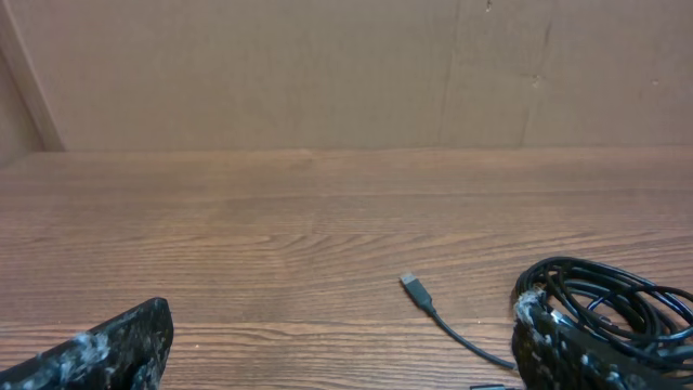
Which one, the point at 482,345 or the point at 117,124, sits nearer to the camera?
the point at 482,345

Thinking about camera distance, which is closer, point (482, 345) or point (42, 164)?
point (482, 345)

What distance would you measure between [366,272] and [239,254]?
13.6 centimetres

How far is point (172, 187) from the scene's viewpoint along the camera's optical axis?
50.1 centimetres

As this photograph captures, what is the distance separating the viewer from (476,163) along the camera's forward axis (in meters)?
0.56

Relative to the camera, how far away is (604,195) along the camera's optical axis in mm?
471

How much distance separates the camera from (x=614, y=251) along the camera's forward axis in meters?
0.37

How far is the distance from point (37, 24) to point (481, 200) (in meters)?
0.69

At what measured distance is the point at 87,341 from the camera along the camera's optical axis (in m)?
0.07

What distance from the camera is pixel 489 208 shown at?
444 millimetres

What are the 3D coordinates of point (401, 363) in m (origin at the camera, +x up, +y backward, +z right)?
(-0.125, -0.262, 0.040)

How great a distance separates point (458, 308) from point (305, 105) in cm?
40.6

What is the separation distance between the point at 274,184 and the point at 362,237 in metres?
0.17

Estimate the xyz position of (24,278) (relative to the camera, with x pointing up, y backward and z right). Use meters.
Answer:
(-0.082, -0.344, -0.319)

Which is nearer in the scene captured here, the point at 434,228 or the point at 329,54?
the point at 434,228

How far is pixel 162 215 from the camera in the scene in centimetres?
43.9

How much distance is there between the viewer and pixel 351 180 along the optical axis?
0.51m

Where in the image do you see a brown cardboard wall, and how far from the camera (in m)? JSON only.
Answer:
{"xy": [347, 65], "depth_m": 0.553}
